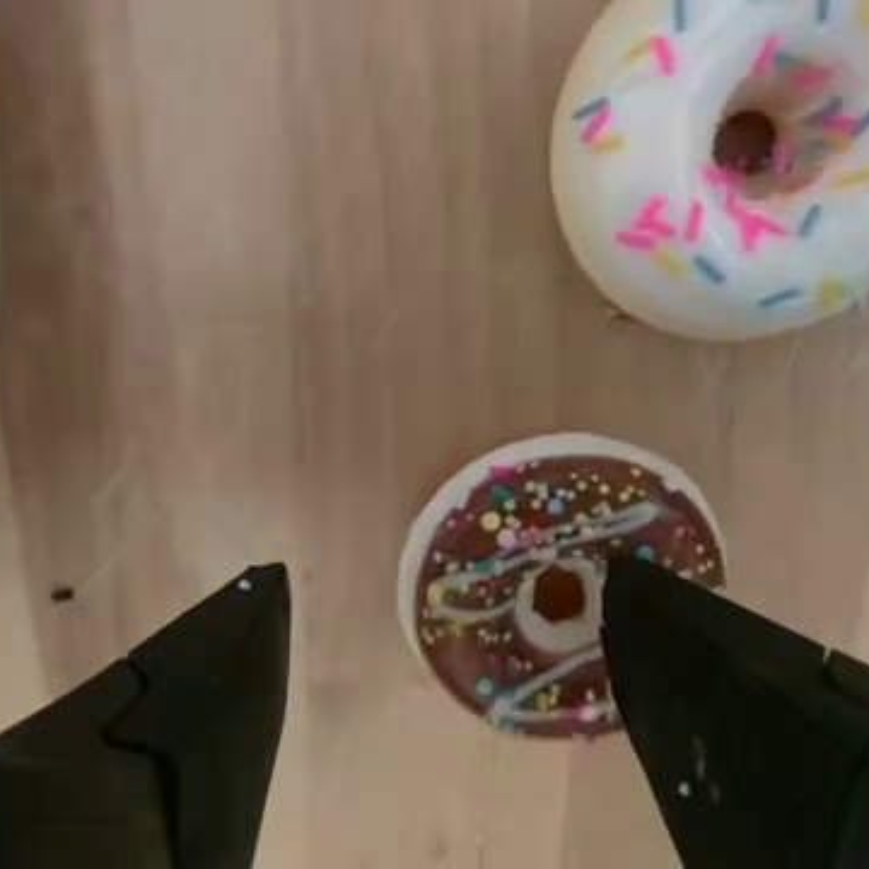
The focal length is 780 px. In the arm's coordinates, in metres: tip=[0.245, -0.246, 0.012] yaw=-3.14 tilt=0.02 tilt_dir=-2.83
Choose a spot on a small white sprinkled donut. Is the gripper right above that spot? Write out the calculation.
Small white sprinkled donut: pixel (773, 146)
Going straight down, the gripper lands at: (438, 576)
Error right in the image ~ 0.044 m
Error up in the image ~ 0.057 m
Image right, in the arm's axes = (cos(yaw), sin(yaw)) = (cos(-3.14), sin(-3.14)) = (-1.000, -0.002)
Image up, in the arm's axes = (-sin(yaw), cos(yaw)) = (0.002, -1.000)
Move = error right * image right + error up * image up = 0.044 * (-1.000, -0.002) + 0.057 * (0.002, -1.000) = (-0.044, -0.057) m
Target = tip + move = (0.245, -0.246) + (-0.044, -0.057) = (0.201, -0.303) m
Length of the move = sqrt((-0.044)**2 + (-0.057)**2) = 0.072 m
Lined up (within 0.02 m)? 0.072 >= 0.02, so no
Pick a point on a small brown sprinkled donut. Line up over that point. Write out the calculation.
Small brown sprinkled donut: pixel (556, 592)
Going straight down, the gripper lands at: (438, 576)
Error right in the image ~ 0.017 m
Error up in the image ~ -0.003 m
Image right, in the arm's axes = (cos(yaw), sin(yaw)) = (cos(-3.14), sin(-3.14)) = (-1.000, -0.002)
Image up, in the arm's axes = (-sin(yaw), cos(yaw)) = (0.002, -1.000)
Move = error right * image right + error up * image up = 0.017 * (-1.000, -0.002) + (-0.003) * (0.002, -1.000) = (-0.017, 0.003) m
Target = tip + move = (0.245, -0.246) + (-0.017, 0.003) = (0.228, -0.243) m
Length of the move = sqrt((-0.017)**2 + 0.003**2) = 0.017 m
Lined up before the move (within 0.02 m)? 0.017 < 0.02, so yes
